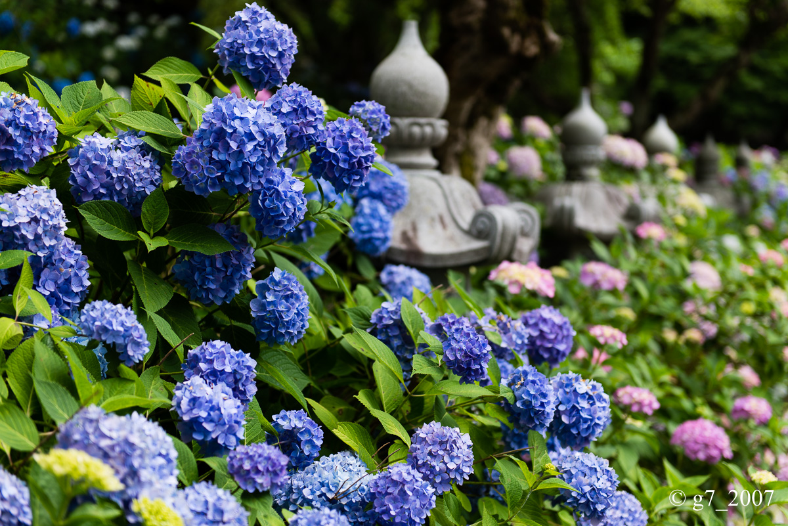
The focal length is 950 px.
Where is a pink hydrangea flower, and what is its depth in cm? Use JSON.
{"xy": [525, 278], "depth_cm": 216.1}
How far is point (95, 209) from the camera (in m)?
1.474
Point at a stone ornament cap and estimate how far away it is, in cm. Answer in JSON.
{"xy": [410, 79], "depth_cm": 247.6}
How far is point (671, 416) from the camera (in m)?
2.367
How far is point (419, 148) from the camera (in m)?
2.592
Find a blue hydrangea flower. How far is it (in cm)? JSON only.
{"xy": [125, 450], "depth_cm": 121.8}
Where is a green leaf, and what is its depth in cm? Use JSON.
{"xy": [150, 123], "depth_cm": 151.9}
